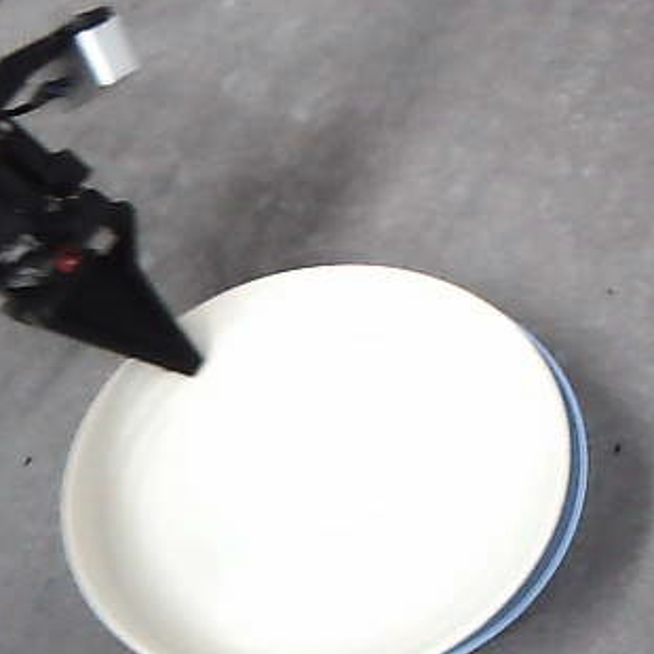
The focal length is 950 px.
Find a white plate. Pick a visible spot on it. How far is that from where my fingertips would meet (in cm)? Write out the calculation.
Where the fingertips would meet: at (343, 626), depth ~ 12.3 cm
White plate: at (292, 522), depth ~ 41.9 cm
Ahead = object depth - fingertip depth = 41.9 - 12.3 = 29.6 cm
Right of the fingertips ~ -2.0 cm
Down from the fingertips ~ 2.5 cm
Distance = sqrt(ahead**2 + right**2 + down**2) = sqrt(29.6**2 + (-2.0)**2 + 2.5**2) = 29.8 cm
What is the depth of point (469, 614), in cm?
35.9
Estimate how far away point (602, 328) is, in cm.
45.7
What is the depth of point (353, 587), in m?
0.398
